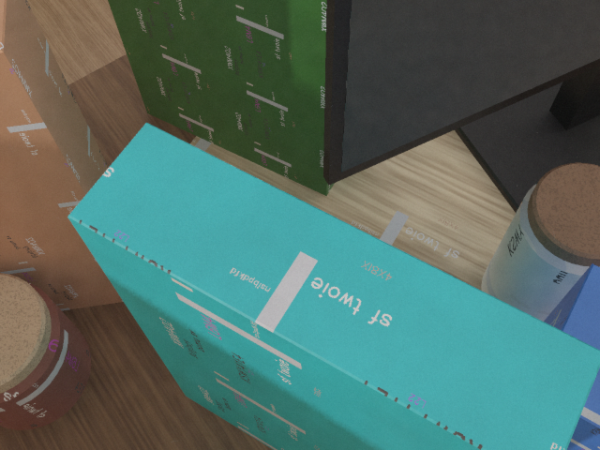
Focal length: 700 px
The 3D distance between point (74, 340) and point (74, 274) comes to 1.9 in.
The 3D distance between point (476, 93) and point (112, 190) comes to 10.8 in.
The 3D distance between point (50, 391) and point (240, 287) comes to 10.9 in.
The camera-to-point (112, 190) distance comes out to 10.9 in.
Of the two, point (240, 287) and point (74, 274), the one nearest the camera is point (240, 287).
